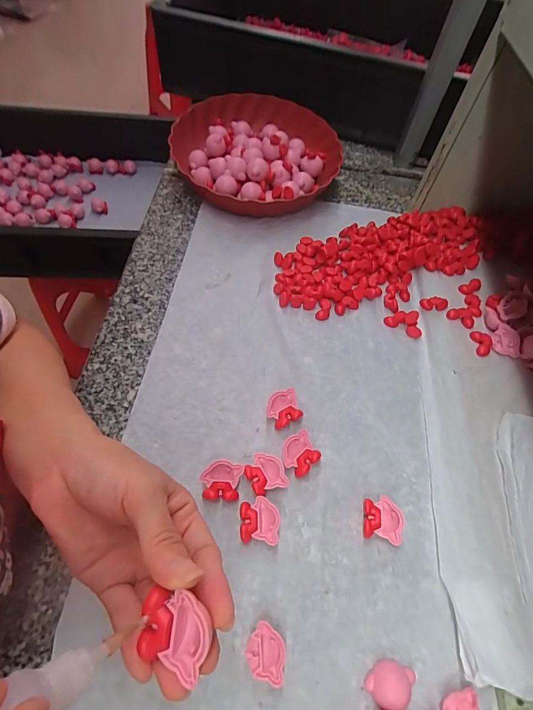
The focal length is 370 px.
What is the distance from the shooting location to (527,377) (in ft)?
1.323

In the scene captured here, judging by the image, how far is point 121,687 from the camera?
0.849 ft

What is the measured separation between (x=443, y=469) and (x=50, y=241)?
69.6cm

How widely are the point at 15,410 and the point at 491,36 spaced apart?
21.94 inches

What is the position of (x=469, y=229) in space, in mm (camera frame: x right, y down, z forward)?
(278, -172, 499)

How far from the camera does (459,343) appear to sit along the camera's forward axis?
1.388 ft

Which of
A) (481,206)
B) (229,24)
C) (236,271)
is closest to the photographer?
(236,271)

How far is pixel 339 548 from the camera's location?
1.041ft

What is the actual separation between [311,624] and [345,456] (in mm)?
139

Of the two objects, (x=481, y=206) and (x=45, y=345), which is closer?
(x=45, y=345)

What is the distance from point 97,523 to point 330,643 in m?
0.207

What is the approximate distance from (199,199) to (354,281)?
0.250m

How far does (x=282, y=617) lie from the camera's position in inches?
11.36

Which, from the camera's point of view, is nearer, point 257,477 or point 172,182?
point 257,477

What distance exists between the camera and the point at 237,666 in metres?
0.271

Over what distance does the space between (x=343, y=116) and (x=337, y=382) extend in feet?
2.012

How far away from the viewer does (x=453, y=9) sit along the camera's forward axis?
46.1 centimetres

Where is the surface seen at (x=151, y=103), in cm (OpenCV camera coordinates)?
(-58.3, -127.7, 185.4)

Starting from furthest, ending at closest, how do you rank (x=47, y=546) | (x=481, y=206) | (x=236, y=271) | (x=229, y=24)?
(x=229, y=24) > (x=481, y=206) > (x=236, y=271) > (x=47, y=546)

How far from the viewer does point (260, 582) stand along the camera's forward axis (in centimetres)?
29.9

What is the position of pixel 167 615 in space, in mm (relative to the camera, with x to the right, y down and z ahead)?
(-46, 121, 170)

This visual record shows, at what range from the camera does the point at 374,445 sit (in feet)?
1.206

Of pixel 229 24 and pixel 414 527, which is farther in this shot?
pixel 229 24
